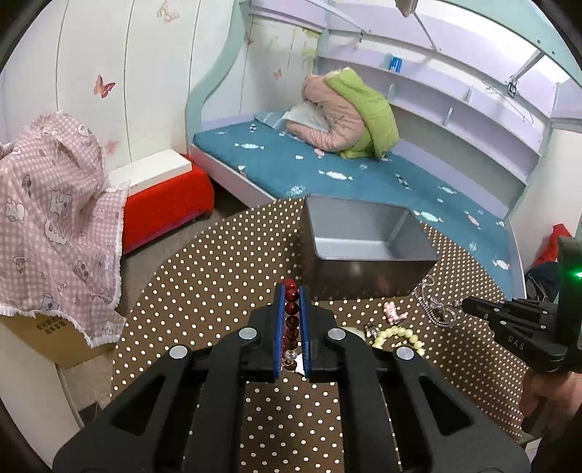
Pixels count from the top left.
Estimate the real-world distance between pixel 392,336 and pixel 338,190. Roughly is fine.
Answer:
82 cm.
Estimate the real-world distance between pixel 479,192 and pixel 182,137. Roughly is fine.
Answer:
207 cm.
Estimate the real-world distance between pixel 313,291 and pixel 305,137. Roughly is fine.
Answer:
128 cm.
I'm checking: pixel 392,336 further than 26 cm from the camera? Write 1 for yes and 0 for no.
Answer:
0
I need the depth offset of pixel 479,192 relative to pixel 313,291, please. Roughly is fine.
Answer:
95 cm.
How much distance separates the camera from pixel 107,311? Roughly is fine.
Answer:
52 cm.
